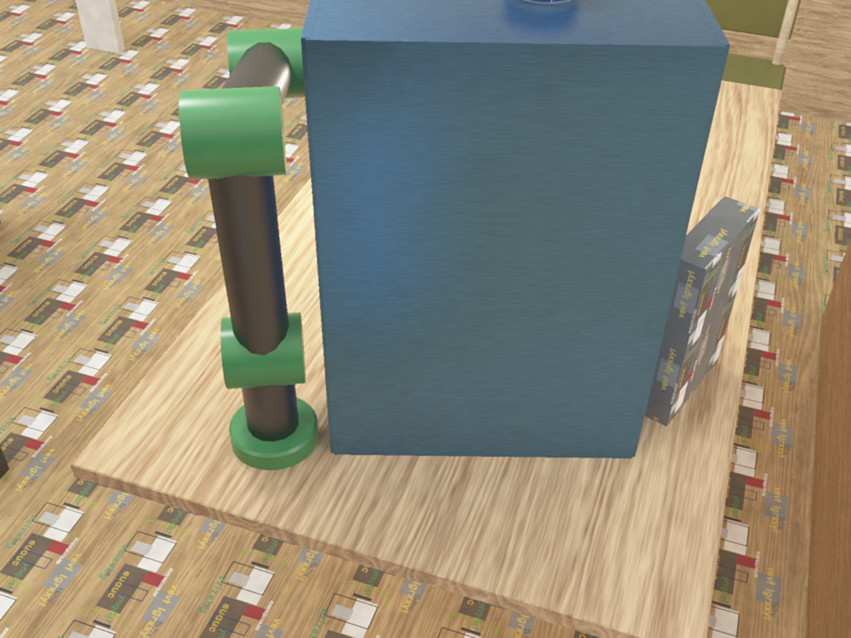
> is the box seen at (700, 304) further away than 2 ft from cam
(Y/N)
Y.
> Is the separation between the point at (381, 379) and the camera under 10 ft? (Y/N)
Y.
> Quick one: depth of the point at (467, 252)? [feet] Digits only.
3.9
